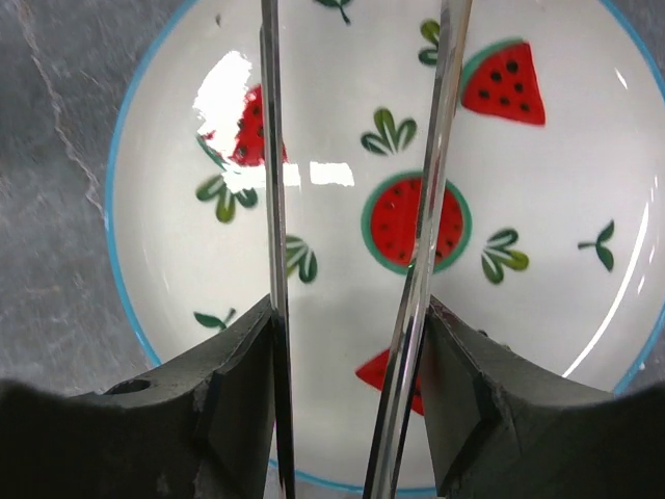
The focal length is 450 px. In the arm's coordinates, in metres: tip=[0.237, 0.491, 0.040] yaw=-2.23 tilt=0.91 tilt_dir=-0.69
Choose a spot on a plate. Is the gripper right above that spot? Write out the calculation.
Plate: pixel (562, 233)
Where the gripper would land: (348, 296)
Error right in the image ≈ 0.082 m
Error up in the image ≈ 0.023 m
Image right, in the arm's axes = (cos(yaw), sin(yaw)) = (cos(-2.23), sin(-2.23)) = (-0.612, -0.790)
Image up, in the arm's axes = (-sin(yaw), cos(yaw)) = (0.790, -0.612)
Move = error right × image right + error up × image up = 0.082 × (-0.612, -0.790) + 0.023 × (0.790, -0.612) = (-0.032, -0.079) m
New position = tip + move = (0.237, 0.491) + (-0.032, -0.079) = (0.205, 0.412) m
Length of the move = √((-0.032)² + (-0.079)²) = 0.085 m
Lined up (within 0.02 m)? 0.085 ≥ 0.02, so no
